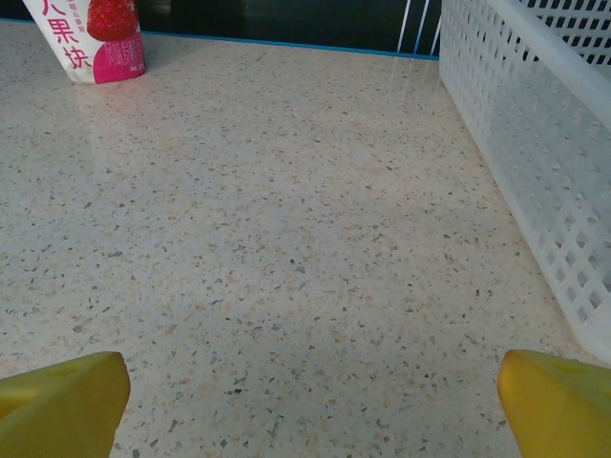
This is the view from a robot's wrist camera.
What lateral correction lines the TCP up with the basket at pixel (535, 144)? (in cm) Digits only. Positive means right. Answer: 11.6
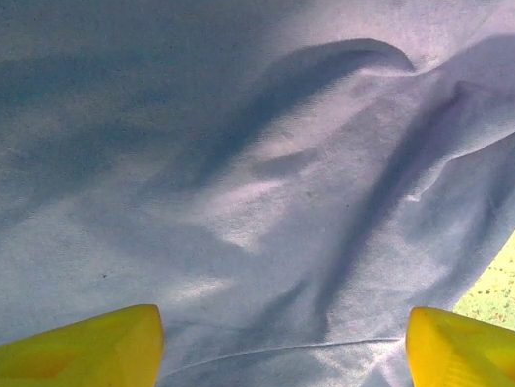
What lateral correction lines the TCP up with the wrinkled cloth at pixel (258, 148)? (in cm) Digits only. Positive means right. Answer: -1.1
